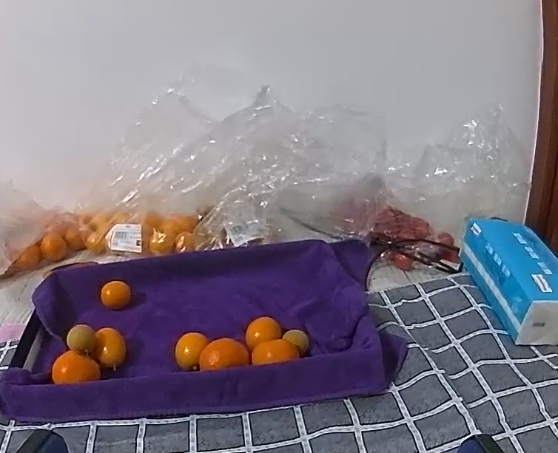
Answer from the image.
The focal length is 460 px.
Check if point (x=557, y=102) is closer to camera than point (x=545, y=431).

no

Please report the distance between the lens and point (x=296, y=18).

58.6 centimeters

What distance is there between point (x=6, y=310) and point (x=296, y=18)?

53.9 centimeters

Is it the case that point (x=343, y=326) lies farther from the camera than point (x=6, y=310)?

no

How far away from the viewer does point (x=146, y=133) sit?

57.2 centimeters

